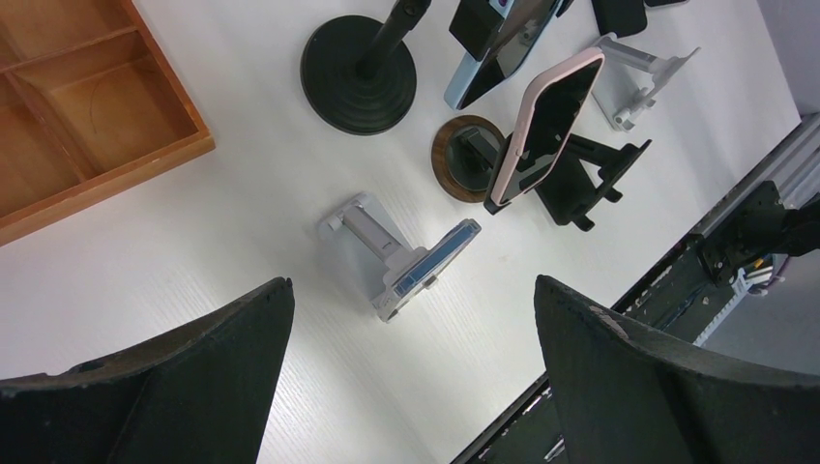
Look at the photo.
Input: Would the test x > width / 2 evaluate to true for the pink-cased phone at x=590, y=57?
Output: yes
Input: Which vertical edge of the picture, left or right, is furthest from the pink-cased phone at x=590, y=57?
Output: left
